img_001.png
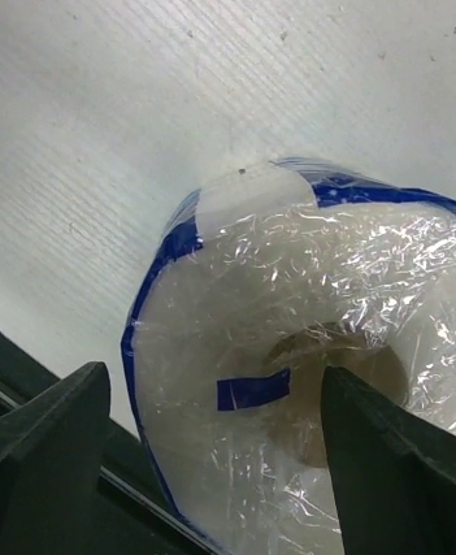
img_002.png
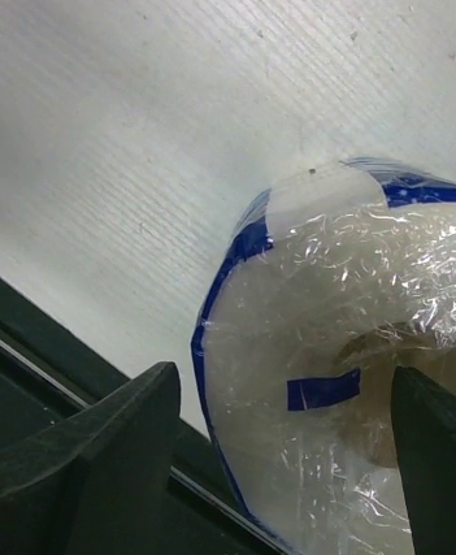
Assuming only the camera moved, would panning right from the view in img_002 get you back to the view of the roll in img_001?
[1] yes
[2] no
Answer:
[1] yes
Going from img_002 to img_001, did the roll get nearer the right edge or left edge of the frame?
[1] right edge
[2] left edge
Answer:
[2] left edge
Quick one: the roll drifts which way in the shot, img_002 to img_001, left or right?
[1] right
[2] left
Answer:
[2] left
